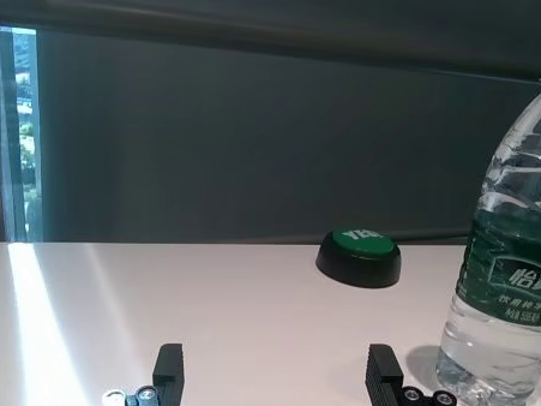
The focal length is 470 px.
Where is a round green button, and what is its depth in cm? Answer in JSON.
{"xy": [359, 255], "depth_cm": 46.2}
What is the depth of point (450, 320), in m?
0.326
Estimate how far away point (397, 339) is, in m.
0.386
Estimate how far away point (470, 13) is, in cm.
112.3
